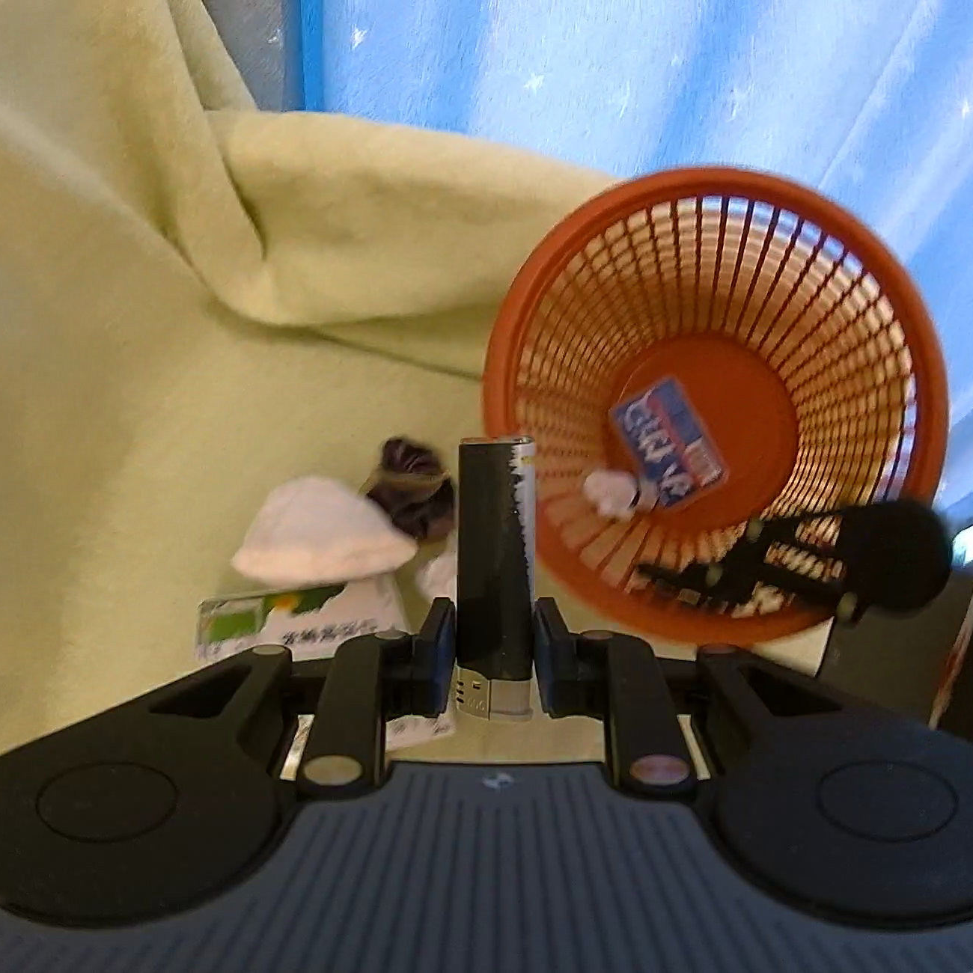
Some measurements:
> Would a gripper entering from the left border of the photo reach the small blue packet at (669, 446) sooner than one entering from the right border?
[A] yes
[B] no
B
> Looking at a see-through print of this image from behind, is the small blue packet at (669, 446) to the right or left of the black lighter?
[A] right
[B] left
B
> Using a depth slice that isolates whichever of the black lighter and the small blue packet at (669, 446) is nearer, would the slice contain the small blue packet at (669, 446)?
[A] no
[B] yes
A
